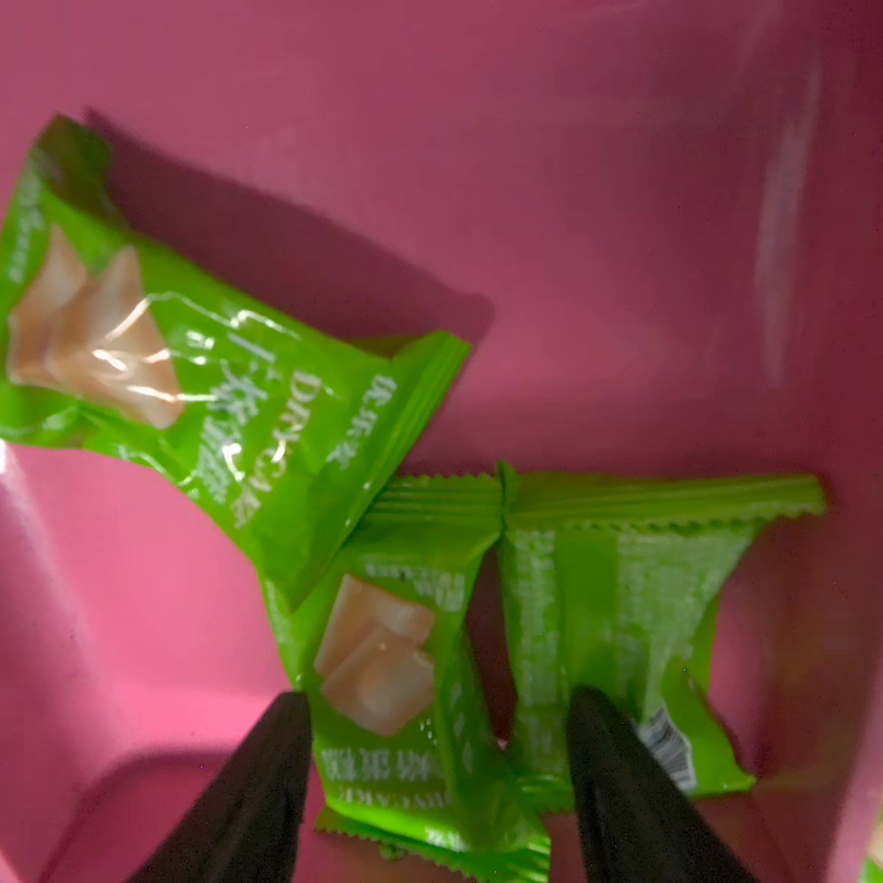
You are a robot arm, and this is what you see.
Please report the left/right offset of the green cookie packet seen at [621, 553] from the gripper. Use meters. right by 0.029 m
